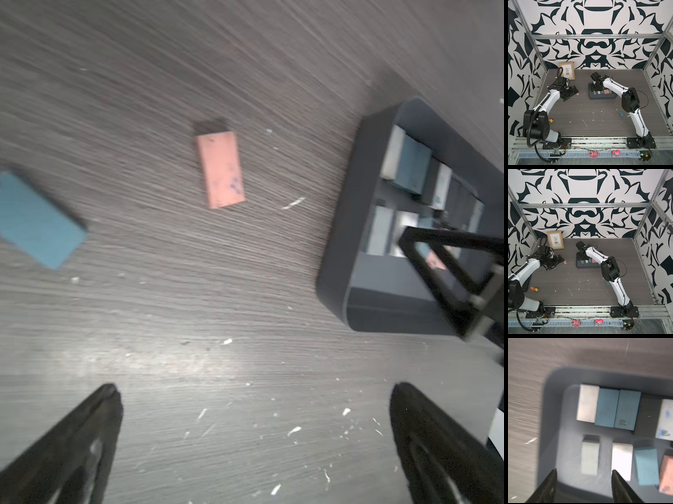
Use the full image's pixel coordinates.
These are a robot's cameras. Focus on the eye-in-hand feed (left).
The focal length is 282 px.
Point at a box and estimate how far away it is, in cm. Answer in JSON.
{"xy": [350, 209], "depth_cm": 23.8}
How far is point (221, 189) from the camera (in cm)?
18.8
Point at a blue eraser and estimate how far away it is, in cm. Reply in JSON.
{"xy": [25, 218], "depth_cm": 13.9}
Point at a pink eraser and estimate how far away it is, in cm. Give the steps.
Position in the image: (219, 170)
Edges: (203, 172), (240, 167)
Size in pixels = √((240 - 203)² + (172 - 167)²) = 37 px
Actual size ≈ 2.5 cm
Depth = focal length × actual size / size in pixels = 282 × 2.5 / 37 = 19.1 cm
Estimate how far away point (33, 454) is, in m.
0.064
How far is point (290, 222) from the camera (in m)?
0.234
